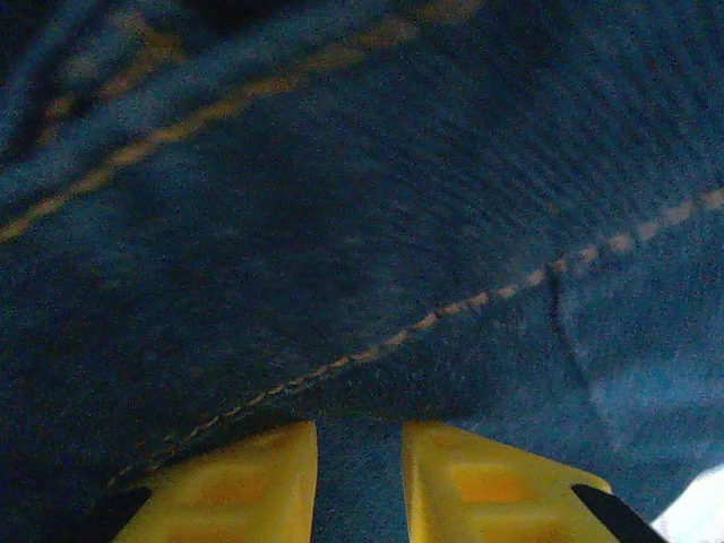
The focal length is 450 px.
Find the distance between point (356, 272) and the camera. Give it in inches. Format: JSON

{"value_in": 3}

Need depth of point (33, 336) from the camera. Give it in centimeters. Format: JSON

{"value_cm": 7}

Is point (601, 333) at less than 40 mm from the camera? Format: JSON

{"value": false}

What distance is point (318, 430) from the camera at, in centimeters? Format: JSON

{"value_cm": 9}

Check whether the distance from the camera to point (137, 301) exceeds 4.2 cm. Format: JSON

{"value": true}

